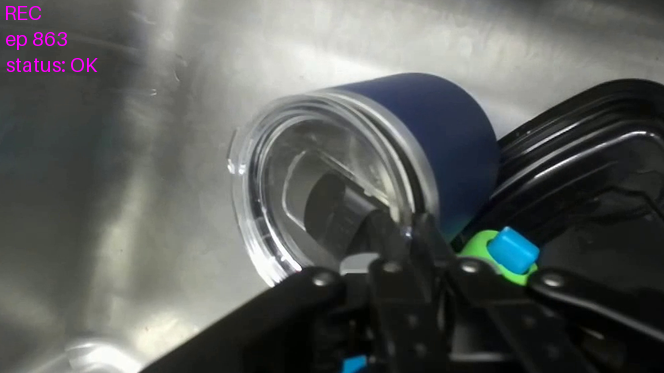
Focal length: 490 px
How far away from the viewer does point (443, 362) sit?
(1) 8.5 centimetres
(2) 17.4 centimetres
(1) 8.5 centimetres

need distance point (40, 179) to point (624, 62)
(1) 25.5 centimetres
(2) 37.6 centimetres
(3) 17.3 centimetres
(2) 37.6 centimetres

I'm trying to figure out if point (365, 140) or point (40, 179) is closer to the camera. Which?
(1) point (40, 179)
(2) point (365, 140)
(2) point (365, 140)

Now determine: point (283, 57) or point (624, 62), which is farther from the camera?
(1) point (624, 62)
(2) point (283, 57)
(2) point (283, 57)

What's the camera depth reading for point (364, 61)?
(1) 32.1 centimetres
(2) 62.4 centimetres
(1) 32.1 centimetres

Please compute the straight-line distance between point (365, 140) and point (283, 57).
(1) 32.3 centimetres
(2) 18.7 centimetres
(2) 18.7 centimetres

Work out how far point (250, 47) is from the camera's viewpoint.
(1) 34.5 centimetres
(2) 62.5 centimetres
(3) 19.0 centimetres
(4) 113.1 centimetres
(1) 34.5 centimetres

